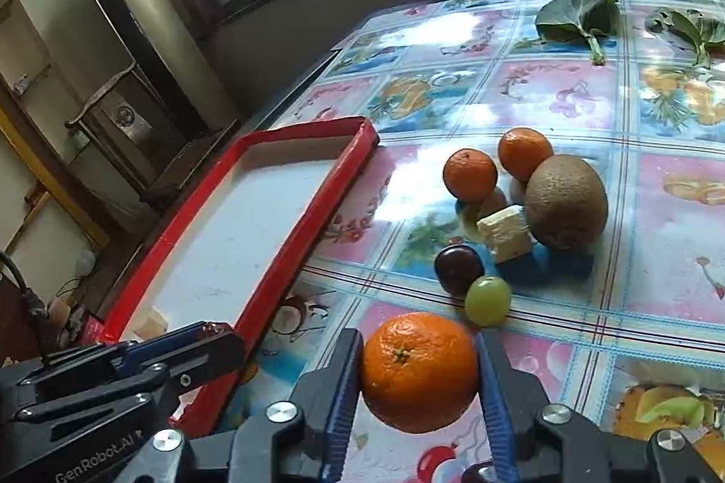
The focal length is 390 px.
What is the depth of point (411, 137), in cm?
34.2
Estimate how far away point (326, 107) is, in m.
0.462
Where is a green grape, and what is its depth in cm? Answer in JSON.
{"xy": [489, 296], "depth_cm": 19.0}
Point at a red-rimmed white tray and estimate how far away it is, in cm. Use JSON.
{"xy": [239, 239], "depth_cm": 33.4}
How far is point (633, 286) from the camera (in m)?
0.183
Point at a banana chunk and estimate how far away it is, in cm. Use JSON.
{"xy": [503, 230], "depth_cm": 20.8}
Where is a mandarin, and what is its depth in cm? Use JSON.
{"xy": [419, 364], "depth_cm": 10.2}
